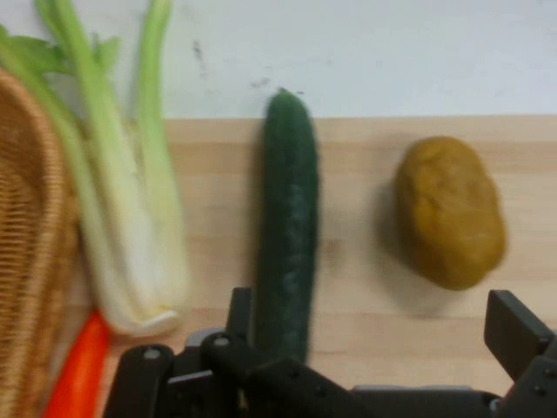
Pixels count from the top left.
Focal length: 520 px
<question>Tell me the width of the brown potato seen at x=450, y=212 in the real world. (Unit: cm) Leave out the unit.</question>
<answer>6</answer>
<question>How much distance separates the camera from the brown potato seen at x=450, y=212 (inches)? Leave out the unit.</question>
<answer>12</answer>
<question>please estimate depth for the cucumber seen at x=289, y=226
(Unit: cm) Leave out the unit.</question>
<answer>31</answer>
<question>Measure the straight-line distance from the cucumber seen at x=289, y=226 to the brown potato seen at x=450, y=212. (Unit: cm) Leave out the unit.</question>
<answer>9</answer>
